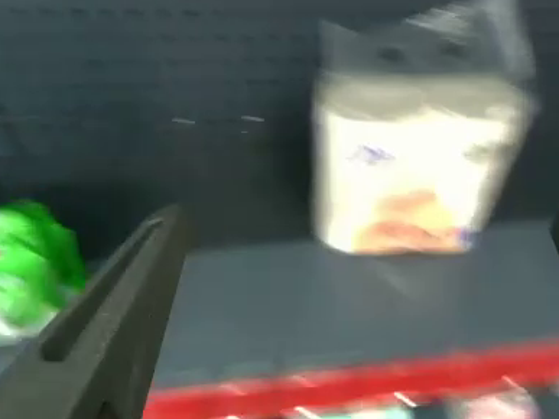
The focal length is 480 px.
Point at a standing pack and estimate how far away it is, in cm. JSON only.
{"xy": [419, 136], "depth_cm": 37.5}
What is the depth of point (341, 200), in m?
0.42
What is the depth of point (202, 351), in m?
0.41
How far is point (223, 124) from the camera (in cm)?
57.8
